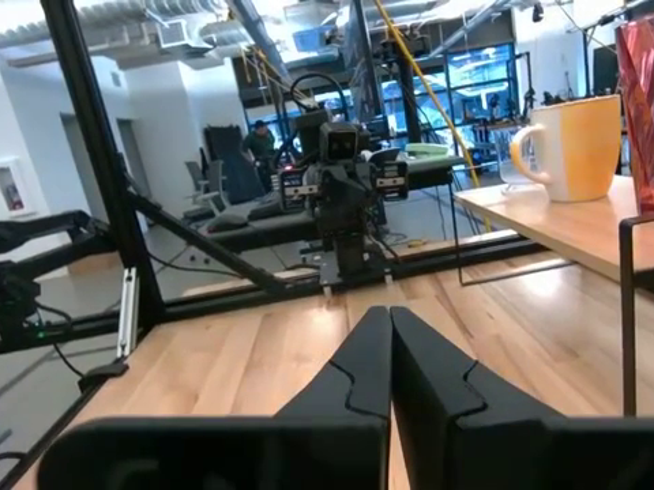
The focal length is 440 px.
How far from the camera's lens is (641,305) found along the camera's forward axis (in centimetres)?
51.5

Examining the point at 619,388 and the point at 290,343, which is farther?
the point at 290,343

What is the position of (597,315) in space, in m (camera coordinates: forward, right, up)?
(0.515, 0.327, -0.085)

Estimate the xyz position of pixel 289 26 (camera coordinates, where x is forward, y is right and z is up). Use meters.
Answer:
(4.896, -0.402, 2.394)

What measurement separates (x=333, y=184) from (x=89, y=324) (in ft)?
1.726

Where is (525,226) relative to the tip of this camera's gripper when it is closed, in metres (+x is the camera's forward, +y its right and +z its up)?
(0.306, 0.173, 0.037)

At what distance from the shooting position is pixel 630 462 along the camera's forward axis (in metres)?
0.036

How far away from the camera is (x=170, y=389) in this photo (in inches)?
21.49

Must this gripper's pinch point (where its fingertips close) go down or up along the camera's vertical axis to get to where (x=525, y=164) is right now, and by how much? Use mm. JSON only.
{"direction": "up", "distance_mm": 107}

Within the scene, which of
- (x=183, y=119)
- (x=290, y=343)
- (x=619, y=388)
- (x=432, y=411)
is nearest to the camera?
(x=432, y=411)

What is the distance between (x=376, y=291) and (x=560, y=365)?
1.110 ft

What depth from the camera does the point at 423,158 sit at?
1174 mm

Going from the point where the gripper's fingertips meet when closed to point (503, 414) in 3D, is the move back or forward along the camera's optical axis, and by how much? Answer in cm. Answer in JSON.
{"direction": "back", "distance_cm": 5.1}

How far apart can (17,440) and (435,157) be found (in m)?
1.020

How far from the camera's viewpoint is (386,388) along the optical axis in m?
0.066

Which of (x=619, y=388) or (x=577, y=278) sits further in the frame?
(x=577, y=278)

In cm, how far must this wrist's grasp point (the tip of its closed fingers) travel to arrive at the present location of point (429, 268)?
68.8

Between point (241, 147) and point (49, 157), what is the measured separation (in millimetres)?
1944

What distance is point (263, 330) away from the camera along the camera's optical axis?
2.204 feet

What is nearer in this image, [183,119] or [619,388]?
[619,388]

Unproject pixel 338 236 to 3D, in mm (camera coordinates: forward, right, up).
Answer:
(762, 21, 15)

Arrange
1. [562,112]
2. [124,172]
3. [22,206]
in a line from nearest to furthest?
1. [562,112]
2. [124,172]
3. [22,206]

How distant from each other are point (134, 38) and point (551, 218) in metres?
5.379

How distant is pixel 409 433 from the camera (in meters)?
0.084

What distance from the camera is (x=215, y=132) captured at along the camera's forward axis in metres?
4.754

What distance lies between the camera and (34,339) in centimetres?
79.5

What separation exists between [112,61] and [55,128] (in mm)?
920
